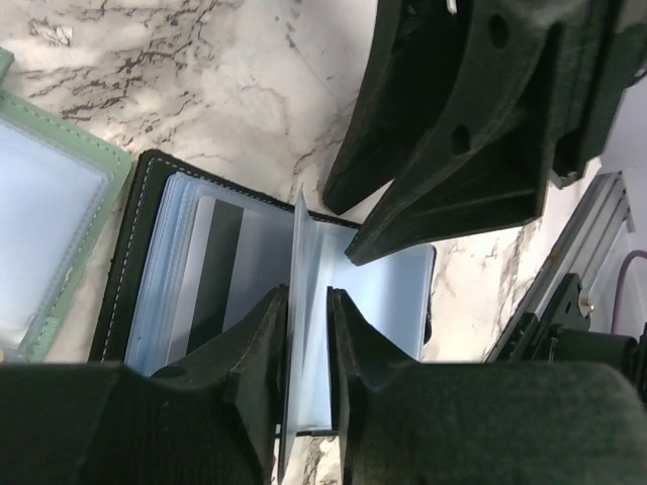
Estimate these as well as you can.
<question>I'm trying to figure out if the surface at (321, 263) or the surface at (200, 329) is closer to the camera. Which?</question>
<answer>I'd say the surface at (200, 329).</answer>
<question>Can you tell if the surface at (250, 333) is more than 8.9 in away from the camera?</question>
<answer>no</answer>
<question>Can you tell how far the surface at (154, 82) is from the camera in inches?</question>
<answer>That's 5.8 in.</answer>
<question>how far between the surface at (465, 129) and the surface at (154, 82)
Report lengths in inches.</question>
<answer>Close to 4.5 in.</answer>
<question>How far off is the surface at (105, 62) from whoever took this picture in inches?</question>
<answer>Around 5.4 in.</answer>
<question>Where along the depth axis is the surface at (465, 129), counting from the camera in inches?</question>
<answer>Approximately 4.5 in.</answer>
<question>distance from camera to the surface at (595, 136) in inches?</question>
<answer>The depth is 5.1 in.</answer>
<question>Quick check: how far is the surface at (200, 329) from the surface at (250, 333) in inches?</question>
<answer>Around 2.0 in.</answer>
